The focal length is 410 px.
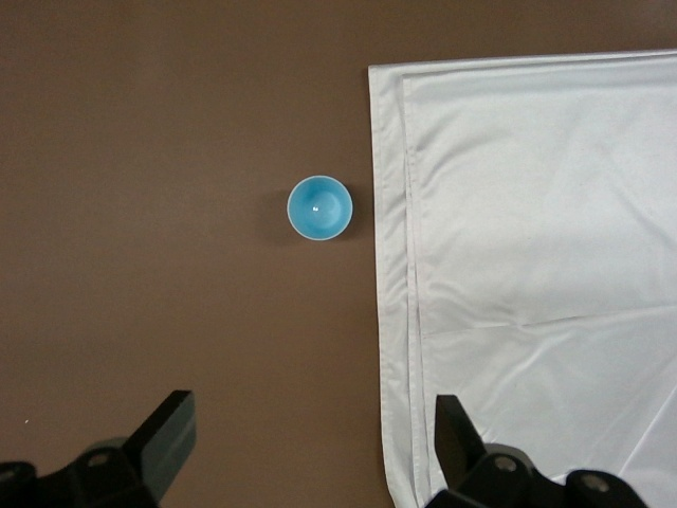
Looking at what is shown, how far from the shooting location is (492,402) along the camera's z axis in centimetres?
58.6

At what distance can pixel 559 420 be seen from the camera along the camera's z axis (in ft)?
1.936

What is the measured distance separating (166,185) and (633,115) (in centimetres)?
64.6

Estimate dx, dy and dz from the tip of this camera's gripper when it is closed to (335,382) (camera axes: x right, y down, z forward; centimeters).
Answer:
(0.2, 11.4, 41.9)

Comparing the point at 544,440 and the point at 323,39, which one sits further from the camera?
the point at 544,440

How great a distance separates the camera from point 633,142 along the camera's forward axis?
22.02 inches

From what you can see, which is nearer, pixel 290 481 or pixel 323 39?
pixel 323 39

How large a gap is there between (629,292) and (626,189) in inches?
5.70

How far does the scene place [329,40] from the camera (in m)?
0.546

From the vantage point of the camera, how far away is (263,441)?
23.19 inches

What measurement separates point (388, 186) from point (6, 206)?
0.524m

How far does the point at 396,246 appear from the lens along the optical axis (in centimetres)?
56.8

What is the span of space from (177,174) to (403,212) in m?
0.314

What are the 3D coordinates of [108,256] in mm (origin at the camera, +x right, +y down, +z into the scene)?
(-324, -3, 565)

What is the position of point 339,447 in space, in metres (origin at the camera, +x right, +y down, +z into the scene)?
(-0.004, 0.273, 0.591)

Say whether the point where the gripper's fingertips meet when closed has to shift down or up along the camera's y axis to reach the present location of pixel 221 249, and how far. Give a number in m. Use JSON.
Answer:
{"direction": "up", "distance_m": 0.075}

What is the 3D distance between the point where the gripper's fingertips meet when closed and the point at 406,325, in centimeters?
42.5

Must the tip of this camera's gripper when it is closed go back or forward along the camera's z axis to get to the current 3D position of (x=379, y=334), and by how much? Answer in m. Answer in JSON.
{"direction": "forward", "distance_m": 0.413}

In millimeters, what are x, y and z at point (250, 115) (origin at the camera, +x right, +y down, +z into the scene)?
(-124, -193, 553)

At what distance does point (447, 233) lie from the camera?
0.566 m

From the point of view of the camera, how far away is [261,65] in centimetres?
54.8

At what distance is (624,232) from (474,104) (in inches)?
10.93

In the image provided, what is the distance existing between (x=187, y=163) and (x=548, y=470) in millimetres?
677

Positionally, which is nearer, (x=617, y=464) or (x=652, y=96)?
(x=652, y=96)

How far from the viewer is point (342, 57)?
0.548 metres
